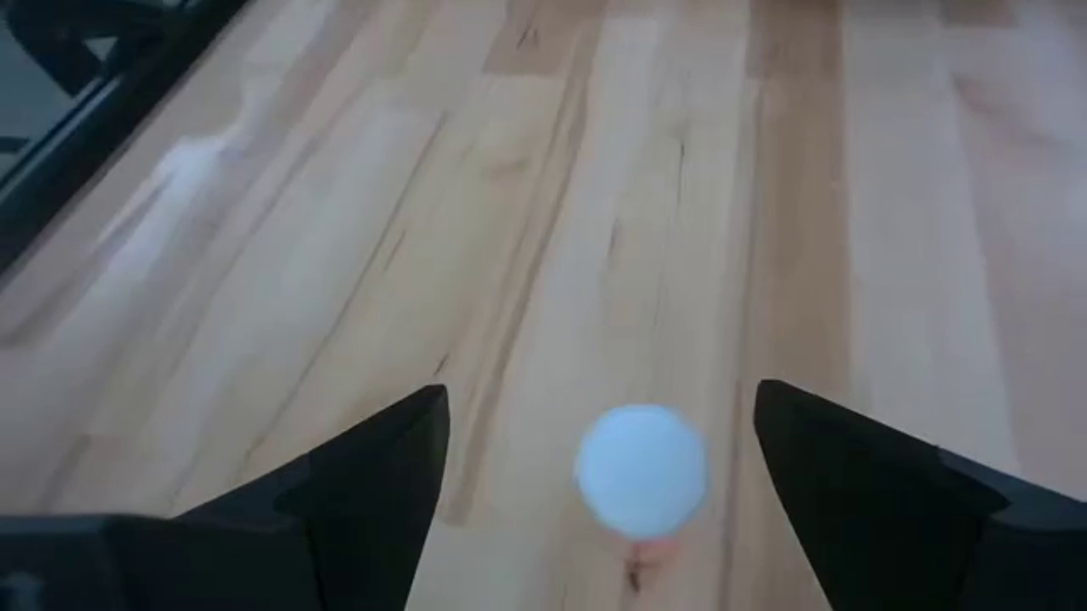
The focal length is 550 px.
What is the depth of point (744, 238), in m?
0.209
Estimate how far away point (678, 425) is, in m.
0.112
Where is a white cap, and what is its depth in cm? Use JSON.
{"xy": [639, 469], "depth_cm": 10.8}
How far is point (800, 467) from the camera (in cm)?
8.9
